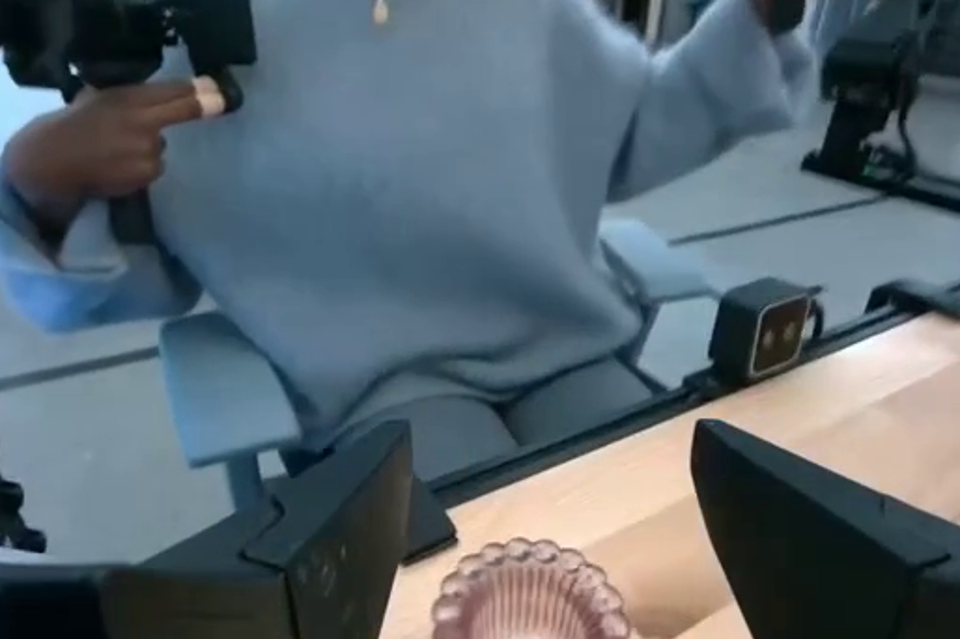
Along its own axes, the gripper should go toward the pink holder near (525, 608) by 0.3 centimeters left and 3.8 centimeters down.
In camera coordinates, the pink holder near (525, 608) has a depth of 12.2 centimeters.
